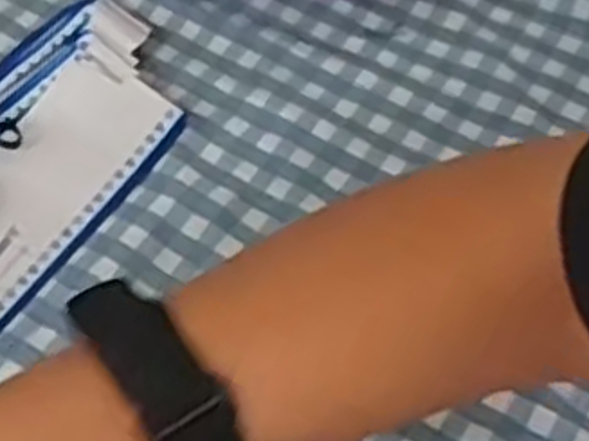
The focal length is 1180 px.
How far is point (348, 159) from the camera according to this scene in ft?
1.764

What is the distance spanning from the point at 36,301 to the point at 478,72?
23.6cm

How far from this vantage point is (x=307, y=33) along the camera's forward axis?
1.930 feet

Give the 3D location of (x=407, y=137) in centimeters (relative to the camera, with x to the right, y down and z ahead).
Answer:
(5.2, -3.8, 54.9)

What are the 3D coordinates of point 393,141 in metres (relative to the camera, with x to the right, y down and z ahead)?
(0.046, -0.037, 0.548)

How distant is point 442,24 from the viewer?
0.594m

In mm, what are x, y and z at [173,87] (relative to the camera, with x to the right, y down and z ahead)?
(-58, -64, 562)

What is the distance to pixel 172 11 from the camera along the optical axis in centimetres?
59.0

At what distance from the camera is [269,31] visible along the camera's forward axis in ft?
1.926

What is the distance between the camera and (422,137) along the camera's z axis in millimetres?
549

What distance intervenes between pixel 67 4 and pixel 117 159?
4.47 inches

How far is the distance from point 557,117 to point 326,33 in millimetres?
120

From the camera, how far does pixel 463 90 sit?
56.5 cm

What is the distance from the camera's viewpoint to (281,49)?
58.0 cm

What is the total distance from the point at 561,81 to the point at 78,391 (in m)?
0.335

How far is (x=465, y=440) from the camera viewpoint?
0.458 meters
